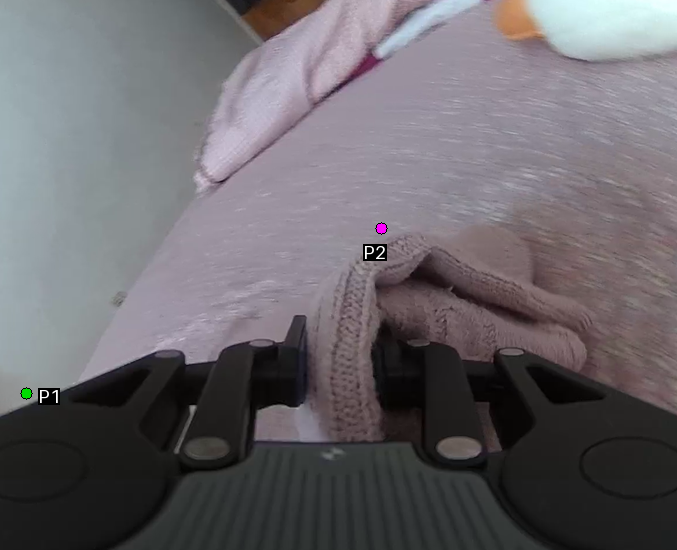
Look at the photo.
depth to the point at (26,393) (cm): 150.6
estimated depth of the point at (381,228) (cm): 44.4
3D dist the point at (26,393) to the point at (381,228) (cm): 187.7
